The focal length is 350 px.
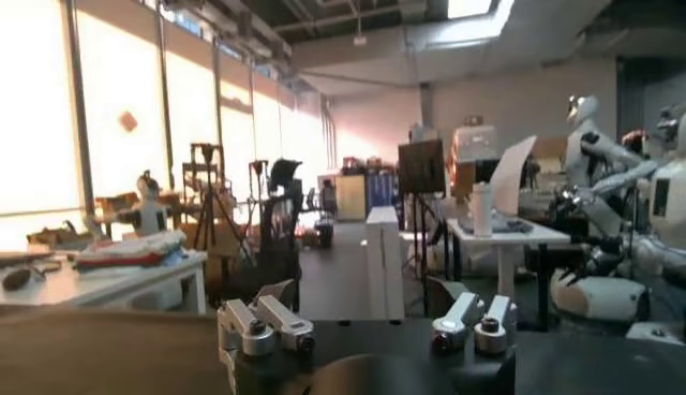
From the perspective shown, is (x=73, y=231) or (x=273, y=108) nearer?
(x=73, y=231)

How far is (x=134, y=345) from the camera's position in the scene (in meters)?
0.571

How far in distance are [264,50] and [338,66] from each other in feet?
4.713

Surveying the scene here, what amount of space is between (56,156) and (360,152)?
6031mm

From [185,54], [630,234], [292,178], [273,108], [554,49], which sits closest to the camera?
[630,234]

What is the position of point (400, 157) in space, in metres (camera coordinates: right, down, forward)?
(0.364, -0.304, 2.330)

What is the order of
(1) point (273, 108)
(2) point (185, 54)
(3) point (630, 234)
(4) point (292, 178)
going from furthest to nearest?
(1) point (273, 108)
(2) point (185, 54)
(4) point (292, 178)
(3) point (630, 234)

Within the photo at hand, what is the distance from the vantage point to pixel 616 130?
727.8cm

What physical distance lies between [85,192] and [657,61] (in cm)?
1031.1

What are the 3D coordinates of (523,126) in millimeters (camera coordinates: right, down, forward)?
(3863, -1670, 7592)

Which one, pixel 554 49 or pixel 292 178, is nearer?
pixel 292 178

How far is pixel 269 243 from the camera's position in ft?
6.632

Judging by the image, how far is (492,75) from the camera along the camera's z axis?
770.0 centimetres

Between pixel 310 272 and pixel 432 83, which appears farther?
pixel 432 83

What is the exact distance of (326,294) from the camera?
3208 mm

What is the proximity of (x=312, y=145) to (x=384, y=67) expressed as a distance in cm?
255.5

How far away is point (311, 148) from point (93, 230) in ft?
20.052

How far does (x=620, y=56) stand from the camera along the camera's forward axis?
698.3 centimetres

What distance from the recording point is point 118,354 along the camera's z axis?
1.776ft

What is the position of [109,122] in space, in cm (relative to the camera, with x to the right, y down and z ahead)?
(-285.5, -97.6, 424.5)

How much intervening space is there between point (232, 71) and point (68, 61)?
9.952ft

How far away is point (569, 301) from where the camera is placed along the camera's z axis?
2382 millimetres

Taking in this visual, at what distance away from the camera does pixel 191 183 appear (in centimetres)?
514.3
